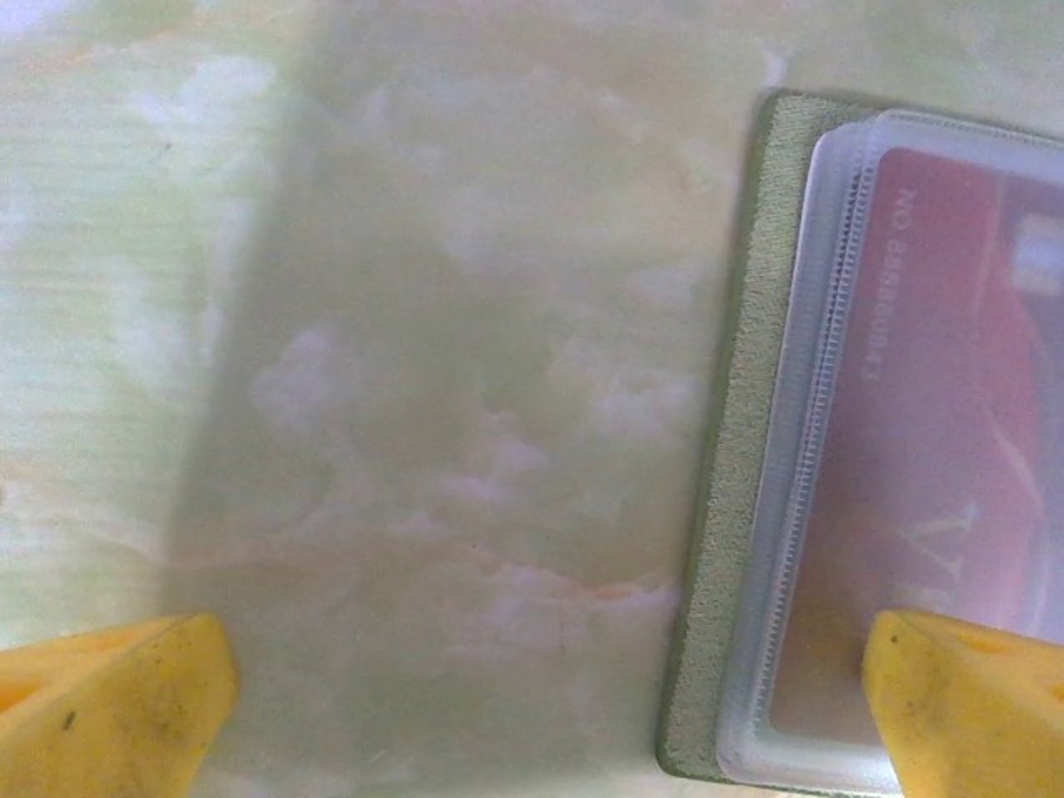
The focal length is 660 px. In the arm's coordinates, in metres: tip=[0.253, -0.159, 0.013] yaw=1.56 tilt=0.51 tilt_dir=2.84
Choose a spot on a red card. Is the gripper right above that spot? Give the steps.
Red card: at (948, 433)
Going straight down, the gripper lands at: (536, 595)
Gap right in the picture ≈ 0.058 m
Gap up in the picture ≈ 0.026 m
Picture right, in the arm's axes = (cos(yaw), sin(yaw)) = (cos(1.56), sin(1.56)) = (0.011, 1.000)
Picture up, in the arm's axes = (-sin(yaw), cos(yaw)) = (-1.000, 0.011)
Move = gap right · picture right + gap up · picture up = 0.058 · (0.011, 1.000) + 0.026 · (-1.000, 0.011) = (-0.025, 0.058) m
Target = tip + move = (0.253, -0.159) + (-0.025, 0.058) = (0.228, -0.101) m
Length of the move = √((-0.025)² + 0.058²) = 0.063 m
Lined up (within 0.02 m)? 0.063 ≥ 0.02, so no
